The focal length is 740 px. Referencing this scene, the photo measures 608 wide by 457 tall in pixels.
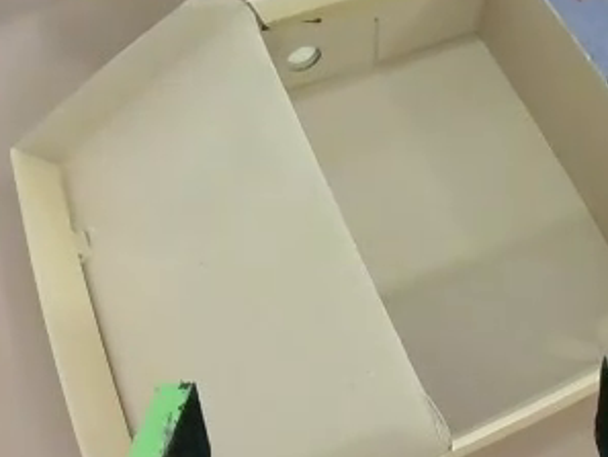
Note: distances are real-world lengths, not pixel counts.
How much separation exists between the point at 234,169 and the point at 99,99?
0.457ft

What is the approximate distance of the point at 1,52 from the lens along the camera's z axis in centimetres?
64.7

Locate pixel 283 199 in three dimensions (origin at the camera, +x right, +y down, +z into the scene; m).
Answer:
(-0.013, -0.017, 0.451)

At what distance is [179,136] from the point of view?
512 mm

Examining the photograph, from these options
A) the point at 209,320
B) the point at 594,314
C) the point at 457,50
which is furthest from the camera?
the point at 457,50

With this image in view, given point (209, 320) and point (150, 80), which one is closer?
point (209, 320)

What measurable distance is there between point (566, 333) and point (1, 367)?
420mm

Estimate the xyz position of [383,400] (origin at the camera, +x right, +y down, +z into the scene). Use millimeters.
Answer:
(43, 94, 396)

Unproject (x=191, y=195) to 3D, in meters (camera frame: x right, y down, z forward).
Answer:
(-0.076, -0.021, 0.497)

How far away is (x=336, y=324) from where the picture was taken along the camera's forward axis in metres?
0.419

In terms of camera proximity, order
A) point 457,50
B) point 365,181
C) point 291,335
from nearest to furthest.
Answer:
point 291,335 < point 365,181 < point 457,50

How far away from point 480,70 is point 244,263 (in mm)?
292

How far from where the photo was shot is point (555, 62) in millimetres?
531

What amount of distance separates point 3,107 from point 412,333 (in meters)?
0.401

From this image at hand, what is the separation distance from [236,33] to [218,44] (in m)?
0.016

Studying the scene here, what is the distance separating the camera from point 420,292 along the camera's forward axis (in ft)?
1.769

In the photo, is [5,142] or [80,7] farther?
[80,7]

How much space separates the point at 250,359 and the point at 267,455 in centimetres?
6.0

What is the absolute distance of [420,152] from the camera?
588mm

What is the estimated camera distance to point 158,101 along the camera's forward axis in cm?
52.9

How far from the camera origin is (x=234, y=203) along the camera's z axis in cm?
47.3

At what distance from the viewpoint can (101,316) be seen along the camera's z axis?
1.734 feet

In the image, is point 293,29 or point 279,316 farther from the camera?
point 293,29
